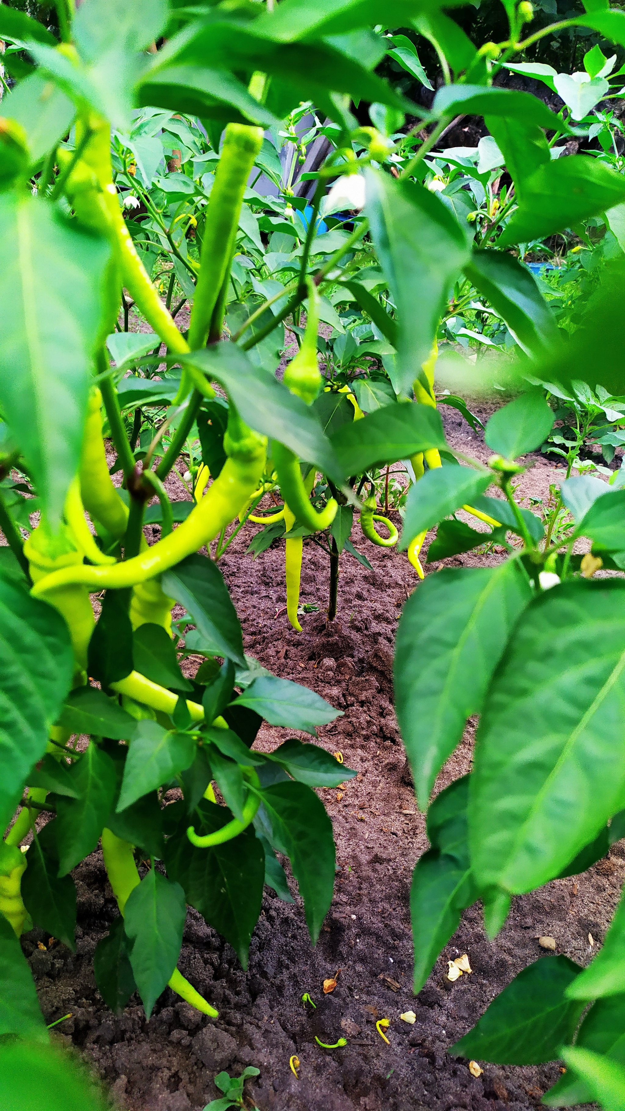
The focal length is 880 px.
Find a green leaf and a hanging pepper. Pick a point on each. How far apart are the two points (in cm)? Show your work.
Green leaf: at (452, 658), depth ≈ 35.3 cm
Hanging pepper: at (189, 529), depth ≈ 44.8 cm
Difference in the image plane ≈ 13.1 cm
Depth difference = 44.8 - 35.3 = 9.5 cm
Distance = √(difference in the image plane² + depth difference²) = √(13.1² + 9.5²) = 16.2 cm
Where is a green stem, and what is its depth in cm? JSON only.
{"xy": [115, 417], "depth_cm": 44.6}
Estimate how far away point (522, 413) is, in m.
0.441
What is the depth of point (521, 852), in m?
0.305
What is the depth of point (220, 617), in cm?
45.1
